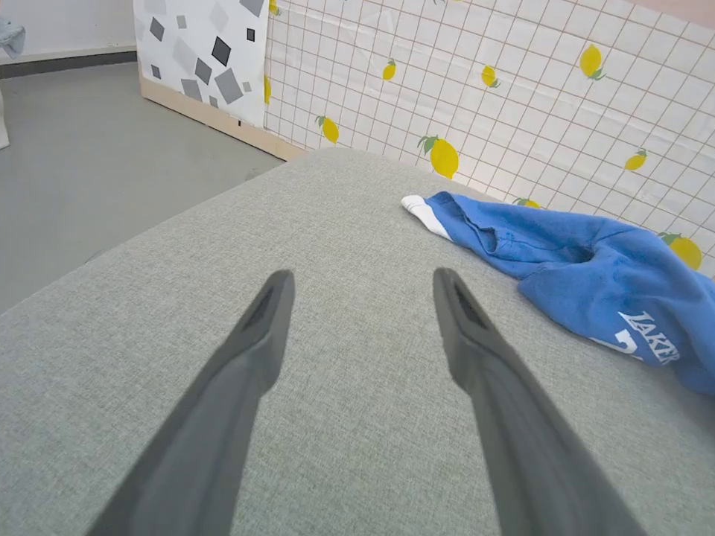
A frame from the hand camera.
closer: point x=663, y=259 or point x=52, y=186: point x=663, y=259
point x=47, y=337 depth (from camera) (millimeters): 202
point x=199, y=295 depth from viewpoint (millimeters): 236
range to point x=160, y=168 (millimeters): 983
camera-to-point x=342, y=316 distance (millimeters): 239
